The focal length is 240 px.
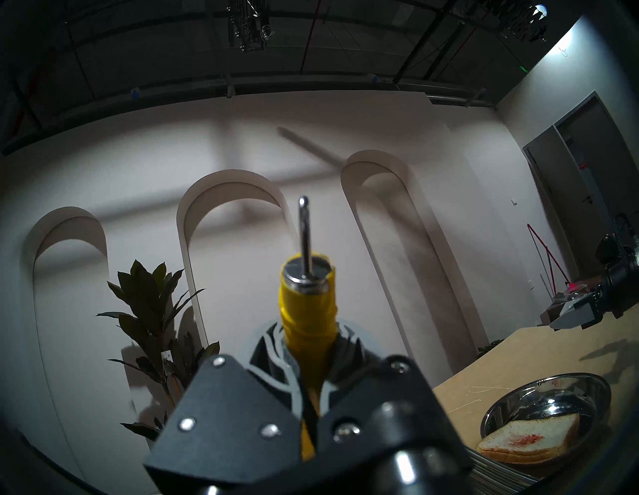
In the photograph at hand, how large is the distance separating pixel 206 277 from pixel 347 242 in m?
1.08

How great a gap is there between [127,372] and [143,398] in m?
0.18

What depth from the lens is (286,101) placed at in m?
2.19

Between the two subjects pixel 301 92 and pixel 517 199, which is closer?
pixel 301 92

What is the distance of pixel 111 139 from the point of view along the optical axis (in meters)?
1.66

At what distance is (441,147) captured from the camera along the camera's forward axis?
8.208 feet

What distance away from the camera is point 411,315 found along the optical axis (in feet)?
6.54

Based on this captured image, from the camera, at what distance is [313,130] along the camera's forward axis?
2153mm

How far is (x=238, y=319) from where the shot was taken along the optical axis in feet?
5.54

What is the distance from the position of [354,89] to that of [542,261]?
3147 millimetres

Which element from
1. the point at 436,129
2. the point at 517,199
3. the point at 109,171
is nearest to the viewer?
the point at 109,171

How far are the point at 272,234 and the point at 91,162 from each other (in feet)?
5.02

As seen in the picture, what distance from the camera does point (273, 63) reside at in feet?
11.03

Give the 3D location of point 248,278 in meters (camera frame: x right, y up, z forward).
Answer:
(-0.488, -0.244, 1.794)

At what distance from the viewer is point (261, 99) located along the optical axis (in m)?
2.13

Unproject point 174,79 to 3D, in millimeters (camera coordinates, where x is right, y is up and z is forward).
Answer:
(-2018, 2403, 3081)

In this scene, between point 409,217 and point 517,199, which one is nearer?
point 409,217
